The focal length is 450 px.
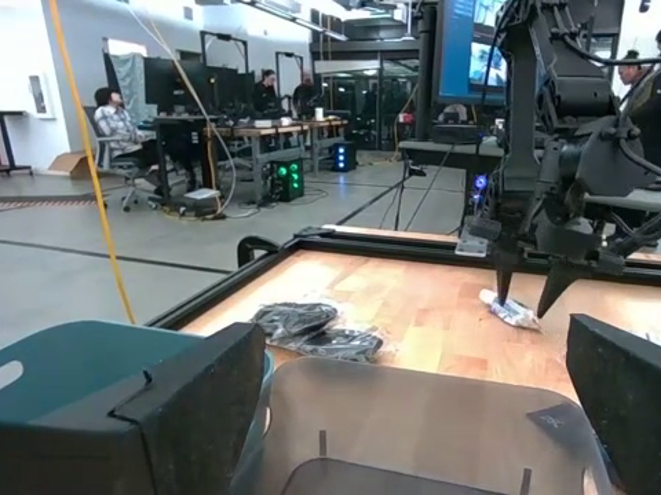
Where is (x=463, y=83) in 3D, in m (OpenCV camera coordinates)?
(0.372, -0.459, 1.216)

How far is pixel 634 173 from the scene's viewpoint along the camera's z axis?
0.392 m

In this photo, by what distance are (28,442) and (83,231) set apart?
4476mm

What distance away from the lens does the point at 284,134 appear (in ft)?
17.372

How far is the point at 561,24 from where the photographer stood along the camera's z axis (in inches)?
19.81

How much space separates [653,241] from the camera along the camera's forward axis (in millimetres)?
600

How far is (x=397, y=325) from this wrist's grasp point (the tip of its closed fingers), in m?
0.432

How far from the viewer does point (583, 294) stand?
1.933 feet

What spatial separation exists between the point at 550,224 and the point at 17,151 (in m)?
7.416

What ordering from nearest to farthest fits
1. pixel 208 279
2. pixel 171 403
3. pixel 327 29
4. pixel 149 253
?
pixel 171 403 → pixel 208 279 → pixel 149 253 → pixel 327 29

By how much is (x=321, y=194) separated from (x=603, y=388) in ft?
16.744

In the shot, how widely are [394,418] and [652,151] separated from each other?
9.603 ft

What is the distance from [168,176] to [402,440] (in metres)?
4.894

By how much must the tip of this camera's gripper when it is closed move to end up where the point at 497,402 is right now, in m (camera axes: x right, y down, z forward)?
(0.087, 0.080, 0.169)

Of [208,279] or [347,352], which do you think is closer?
[347,352]

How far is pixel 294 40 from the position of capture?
19.015 ft

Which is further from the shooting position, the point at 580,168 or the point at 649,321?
the point at 649,321

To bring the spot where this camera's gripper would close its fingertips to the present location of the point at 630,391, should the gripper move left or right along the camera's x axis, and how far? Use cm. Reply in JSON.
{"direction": "right", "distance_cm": 3.5}

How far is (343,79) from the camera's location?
569.9 cm

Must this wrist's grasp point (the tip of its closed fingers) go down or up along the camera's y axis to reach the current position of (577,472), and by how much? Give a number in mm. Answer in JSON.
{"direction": "down", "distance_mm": 109}

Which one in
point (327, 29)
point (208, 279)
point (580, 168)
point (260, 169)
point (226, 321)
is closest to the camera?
point (580, 168)

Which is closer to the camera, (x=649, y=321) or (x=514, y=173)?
(x=649, y=321)

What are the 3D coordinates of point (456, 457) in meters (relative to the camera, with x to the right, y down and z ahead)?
(0.087, 0.145, 0.297)

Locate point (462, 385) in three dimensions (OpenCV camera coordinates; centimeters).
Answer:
(8.6, 9.0, 28.3)

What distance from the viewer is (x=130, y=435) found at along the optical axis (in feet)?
0.194

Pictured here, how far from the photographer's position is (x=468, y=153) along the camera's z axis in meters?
1.195

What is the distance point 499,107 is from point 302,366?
3.837 ft
